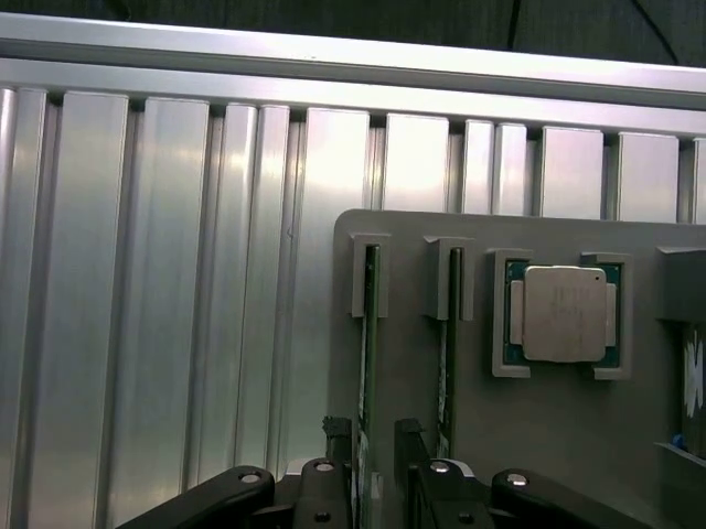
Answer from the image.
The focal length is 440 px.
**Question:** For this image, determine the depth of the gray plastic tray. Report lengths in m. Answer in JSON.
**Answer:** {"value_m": 0.205}

